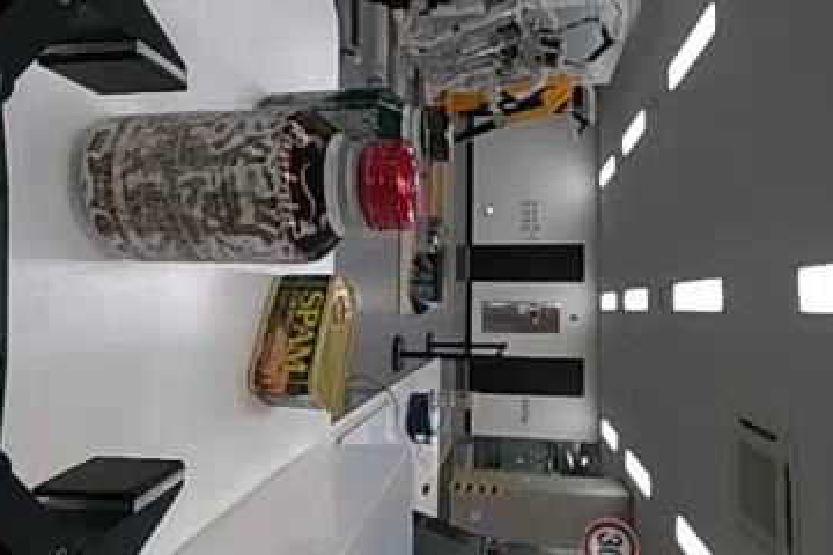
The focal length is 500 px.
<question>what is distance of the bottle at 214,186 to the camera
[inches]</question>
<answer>7.4 in</answer>
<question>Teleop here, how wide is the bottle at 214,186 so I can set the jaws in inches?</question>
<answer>2.4 in</answer>
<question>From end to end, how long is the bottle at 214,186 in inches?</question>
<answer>5.2 in</answer>
